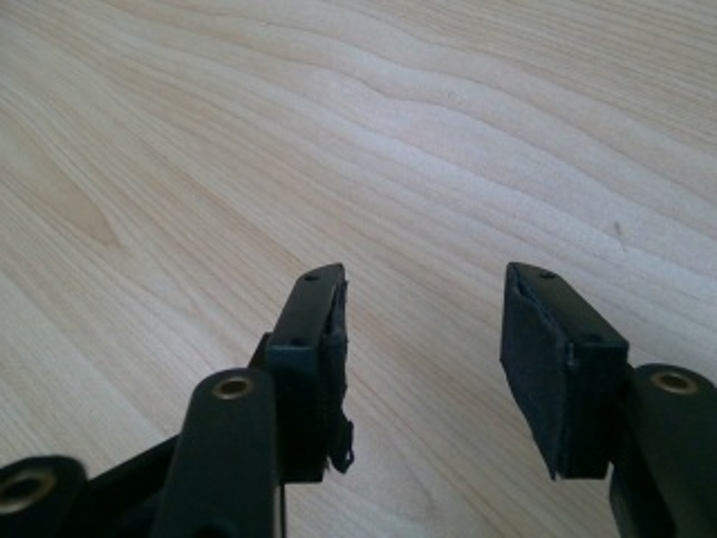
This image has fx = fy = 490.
Could you estimate how far point (480, 420) is from the camera?
Options: 5.6 inches | 11.6 inches
5.6 inches
Point (157, 487) and point (567, 223): which of them is farther from the lens?
Options: point (567, 223) | point (157, 487)
point (567, 223)
Looking at this photo, what's the depth of point (263, 247)?
Options: 7.1 inches | 3.7 inches | 13.5 inches
7.1 inches
Depth-wise, which is further back, point (151, 366) or point (516, 498)?
Options: point (151, 366) | point (516, 498)
point (151, 366)
What's the distance from my viewpoint to point (424, 236)?
Options: 6.5 inches | 11.9 inches
6.5 inches
distance from point (151, 366) to point (157, 487)?
Options: 4.7 inches | 0.7 inches | 2.5 inches | 1.3 inches
4.7 inches
